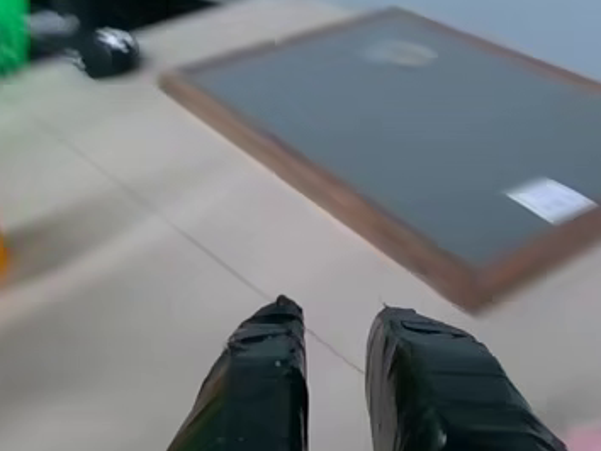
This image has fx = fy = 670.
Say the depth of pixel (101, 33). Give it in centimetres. 63.5 cm
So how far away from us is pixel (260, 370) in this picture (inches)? 2.9 in
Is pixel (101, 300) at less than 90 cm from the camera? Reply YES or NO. YES
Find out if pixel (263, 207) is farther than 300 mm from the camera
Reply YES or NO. YES
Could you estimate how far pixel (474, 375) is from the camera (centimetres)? 7.3 cm
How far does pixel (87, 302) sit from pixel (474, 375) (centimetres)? 33.9 cm
